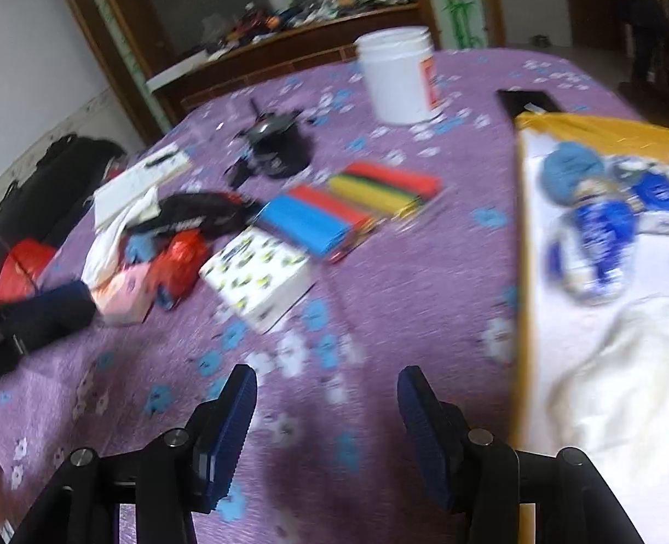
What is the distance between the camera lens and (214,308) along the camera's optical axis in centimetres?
23.2

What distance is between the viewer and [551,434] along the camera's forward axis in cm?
11.3

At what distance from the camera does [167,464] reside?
61mm

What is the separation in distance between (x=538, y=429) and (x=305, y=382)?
0.397ft

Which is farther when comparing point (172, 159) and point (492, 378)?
point (172, 159)

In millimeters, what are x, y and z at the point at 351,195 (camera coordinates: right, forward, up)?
(13, 256, 59)

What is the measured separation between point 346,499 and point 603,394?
0.395ft

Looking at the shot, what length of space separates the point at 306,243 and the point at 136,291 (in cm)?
15.0

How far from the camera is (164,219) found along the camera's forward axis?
265mm

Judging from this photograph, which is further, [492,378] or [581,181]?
[581,181]

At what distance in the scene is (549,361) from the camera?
0.448 ft

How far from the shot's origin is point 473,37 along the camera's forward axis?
99.4 centimetres

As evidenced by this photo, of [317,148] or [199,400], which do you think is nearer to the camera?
[199,400]

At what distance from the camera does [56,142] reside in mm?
1068

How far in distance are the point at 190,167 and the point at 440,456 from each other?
0.50 metres

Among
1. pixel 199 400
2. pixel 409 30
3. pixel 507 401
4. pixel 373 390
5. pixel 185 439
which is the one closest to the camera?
pixel 185 439

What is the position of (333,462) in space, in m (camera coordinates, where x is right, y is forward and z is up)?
(0.000, 0.139, -0.088)

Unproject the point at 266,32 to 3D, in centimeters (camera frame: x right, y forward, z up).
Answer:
(-25.3, 104.2, 92.7)

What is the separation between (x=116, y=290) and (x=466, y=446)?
0.943 feet

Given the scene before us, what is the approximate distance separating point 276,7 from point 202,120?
2.838 feet

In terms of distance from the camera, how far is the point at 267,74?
1115 mm

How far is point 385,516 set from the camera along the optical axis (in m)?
0.12

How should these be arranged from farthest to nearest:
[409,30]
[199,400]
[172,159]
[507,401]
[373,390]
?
[172,159] → [409,30] → [199,400] → [373,390] → [507,401]
